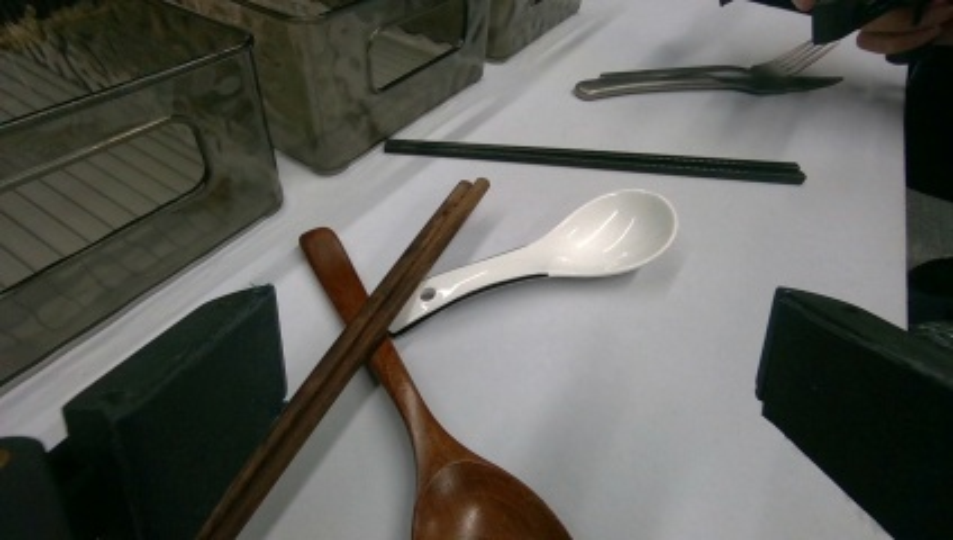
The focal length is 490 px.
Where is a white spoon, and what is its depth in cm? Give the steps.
Location: (614, 235)
Edge pixels: (421, 285), (675, 217)
Size in the image = √((675 − 421)² + (285 − 217)²) = 263 px
Actual size ≈ 11.4 cm
Depth = focal length × actual size ÷ size in the image = 490 × 11.4 ÷ 263 = 21.2 cm
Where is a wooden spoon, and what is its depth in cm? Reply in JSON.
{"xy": [475, 505], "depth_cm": 13.6}
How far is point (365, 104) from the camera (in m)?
0.240
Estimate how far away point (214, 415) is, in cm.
6.9
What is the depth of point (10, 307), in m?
0.147
